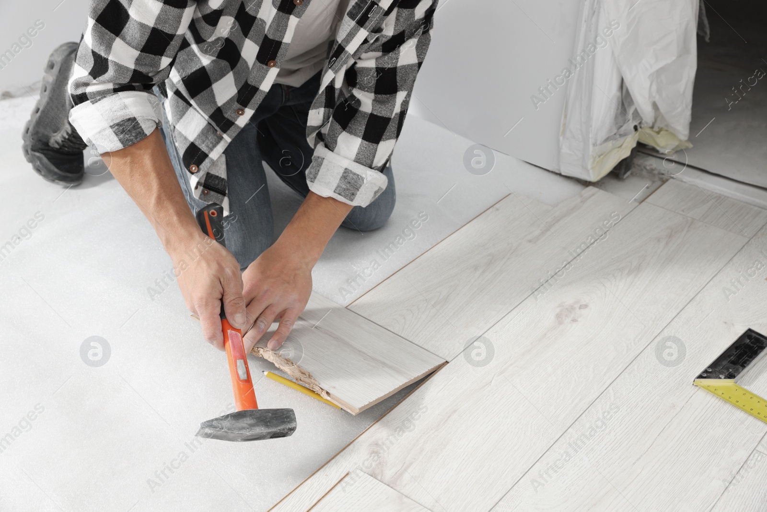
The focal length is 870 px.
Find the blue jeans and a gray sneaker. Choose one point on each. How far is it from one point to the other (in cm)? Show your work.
Blue jeans: at (286, 162), depth ~ 156.6 cm
Gray sneaker: at (55, 124), depth ~ 161.7 cm
Gap in the image plane ~ 44.2 cm
Depth gap = 161.7 - 156.6 = 5.1 cm
Straight-line distance = sqrt(gap in the image plane**2 + depth gap**2) = sqrt(44.2**2 + 5.1**2) = 44.5 cm
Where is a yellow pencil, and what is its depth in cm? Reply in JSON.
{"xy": [297, 387], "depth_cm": 127.7}
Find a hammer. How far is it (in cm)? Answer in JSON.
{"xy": [239, 371], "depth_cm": 114.2}
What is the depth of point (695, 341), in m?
1.334
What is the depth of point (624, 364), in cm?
130.2
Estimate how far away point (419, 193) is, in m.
1.693
